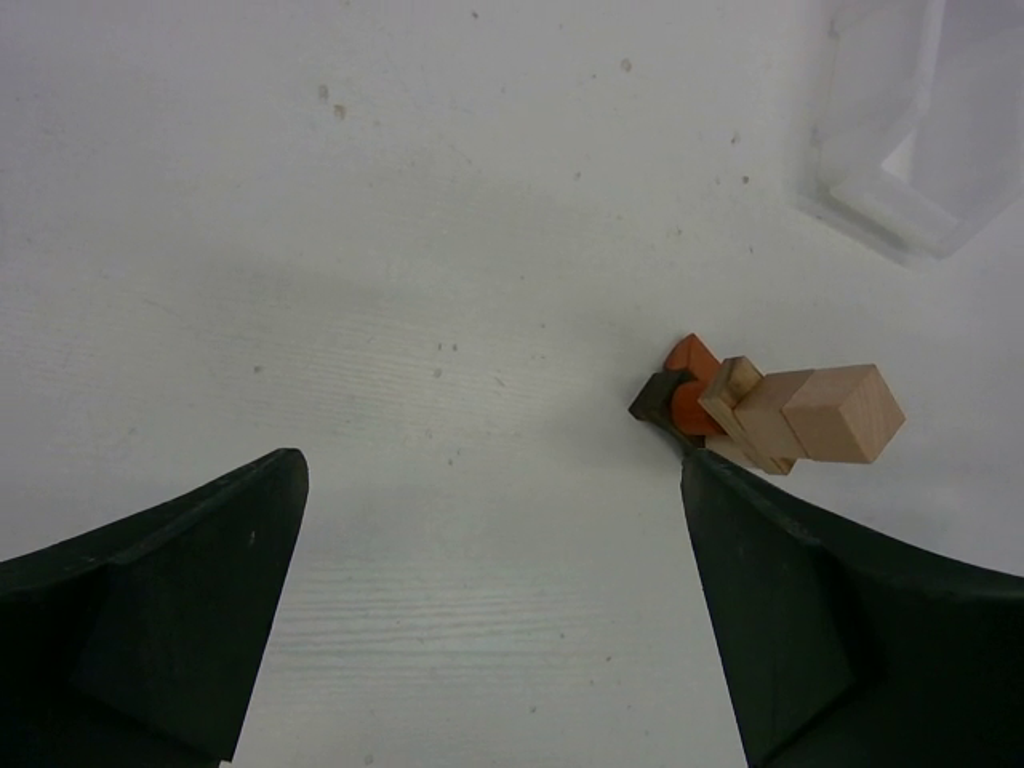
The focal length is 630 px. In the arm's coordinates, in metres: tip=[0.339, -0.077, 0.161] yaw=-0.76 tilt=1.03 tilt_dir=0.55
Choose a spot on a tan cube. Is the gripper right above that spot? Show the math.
Tan cube: at (844, 415)
Where the gripper would land: (362, 482)
Gap right in the picture ≈ 0.172 m
Gap up in the picture ≈ 0.030 m
Picture right, in the arm's axes = (cos(yaw), sin(yaw)) = (cos(-0.76), sin(-0.76)) = (0.725, -0.689)
Picture up, in the arm's axes = (-sin(yaw), cos(yaw)) = (0.689, 0.725)
Move = gap right · picture right + gap up · picture up = 0.172 · (0.725, -0.689) + 0.030 · (0.689, 0.725) = (0.145, -0.097) m
Target = tip + move = (0.339, -0.077) + (0.145, -0.097) = (0.484, -0.174) m
Length of the move = √(0.145² + (-0.097)²) = 0.174 m
Lined up (within 0.02 m)? 0.174 ≥ 0.02, so no
